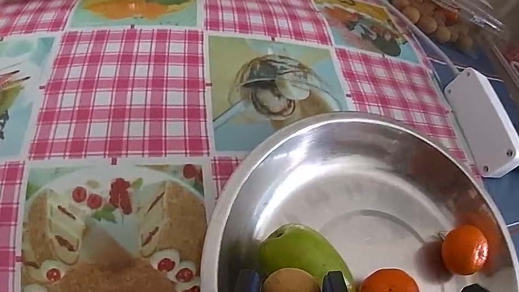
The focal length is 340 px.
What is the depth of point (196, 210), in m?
0.190
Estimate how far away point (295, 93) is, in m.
0.257
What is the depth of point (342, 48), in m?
0.303
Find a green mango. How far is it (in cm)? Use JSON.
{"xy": [294, 244], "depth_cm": 16.7}
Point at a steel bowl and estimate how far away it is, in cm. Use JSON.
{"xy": [364, 179], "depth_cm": 23.7}
